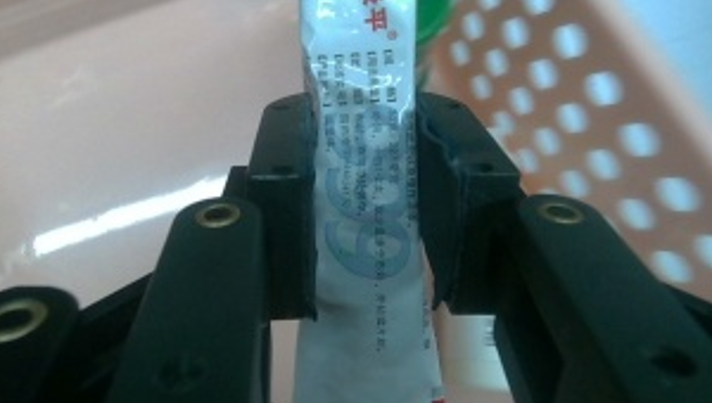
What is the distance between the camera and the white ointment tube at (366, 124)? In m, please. 0.089
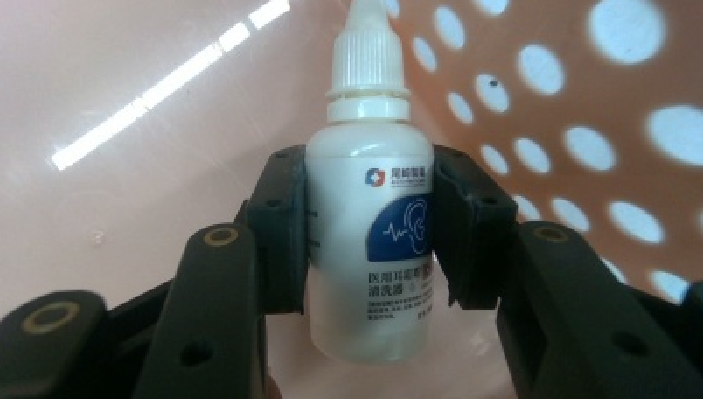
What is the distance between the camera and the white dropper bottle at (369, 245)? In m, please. 0.076
